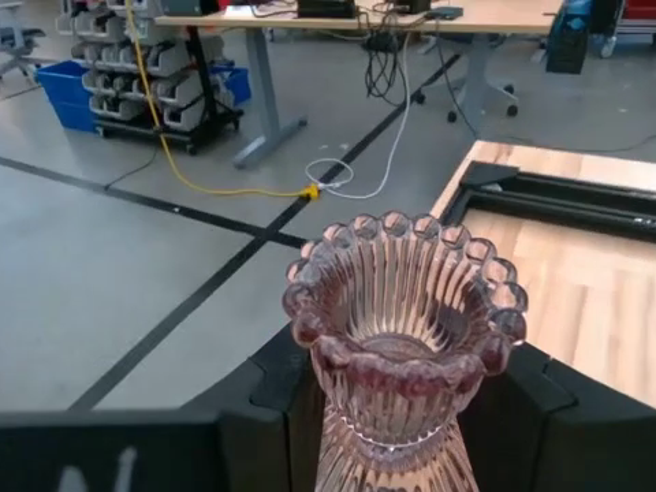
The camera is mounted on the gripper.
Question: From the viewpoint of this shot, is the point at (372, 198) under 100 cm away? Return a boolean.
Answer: false

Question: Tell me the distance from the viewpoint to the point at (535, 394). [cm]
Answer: Looks like 6.2 cm.

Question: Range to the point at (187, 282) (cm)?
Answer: About 178.1 cm.

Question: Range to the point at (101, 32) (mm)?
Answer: Around 2547 mm.

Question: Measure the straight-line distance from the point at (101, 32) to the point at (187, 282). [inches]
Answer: Somewhere around 67.4 in.

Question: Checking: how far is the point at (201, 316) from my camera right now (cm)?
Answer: That's 162.0 cm.

